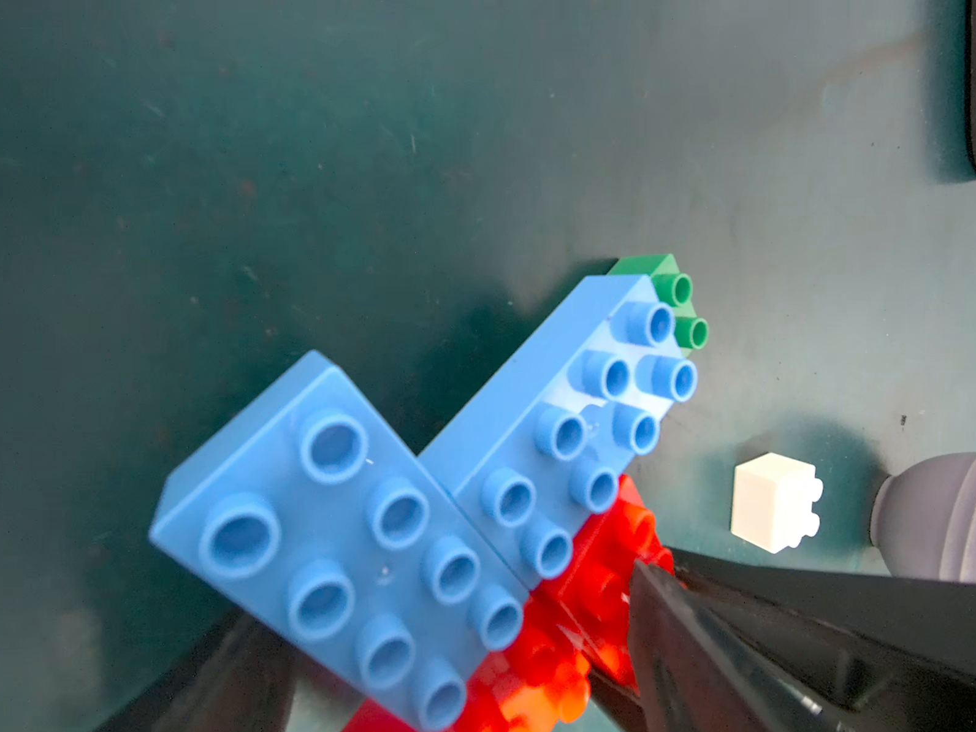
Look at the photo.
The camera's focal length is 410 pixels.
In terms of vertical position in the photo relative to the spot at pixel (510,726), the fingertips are further up.
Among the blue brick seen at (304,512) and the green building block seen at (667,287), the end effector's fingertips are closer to the blue brick.
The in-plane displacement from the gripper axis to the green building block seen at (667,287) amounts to 5.7 cm to the right and 5.2 cm up.
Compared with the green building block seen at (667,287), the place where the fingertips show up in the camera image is lower.
